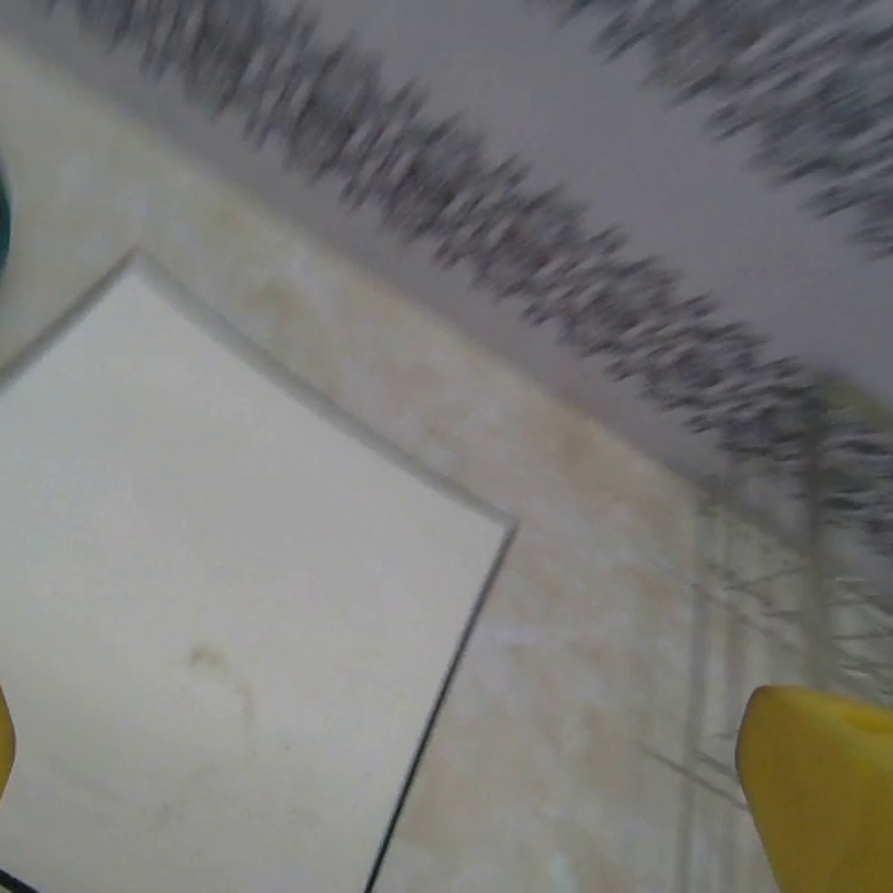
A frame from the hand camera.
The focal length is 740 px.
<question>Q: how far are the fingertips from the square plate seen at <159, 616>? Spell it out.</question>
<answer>twenty-one centimetres</answer>
